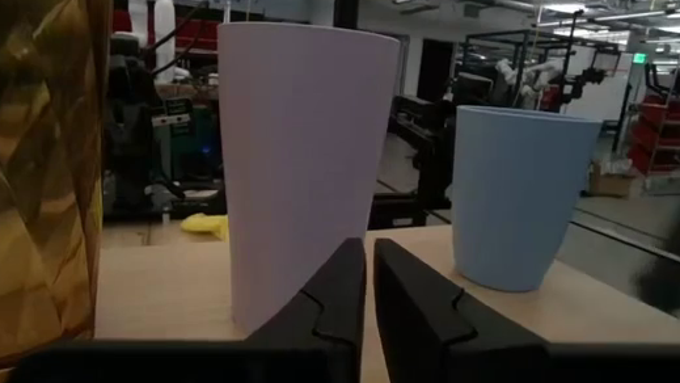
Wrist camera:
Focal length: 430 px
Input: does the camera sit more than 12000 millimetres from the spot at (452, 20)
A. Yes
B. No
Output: B
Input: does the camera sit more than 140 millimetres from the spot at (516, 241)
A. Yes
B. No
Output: A
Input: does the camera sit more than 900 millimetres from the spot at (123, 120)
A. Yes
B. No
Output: B
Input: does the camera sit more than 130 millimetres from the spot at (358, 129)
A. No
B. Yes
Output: B
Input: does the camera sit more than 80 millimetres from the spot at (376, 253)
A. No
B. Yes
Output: B
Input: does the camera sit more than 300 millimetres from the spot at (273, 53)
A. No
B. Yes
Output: A
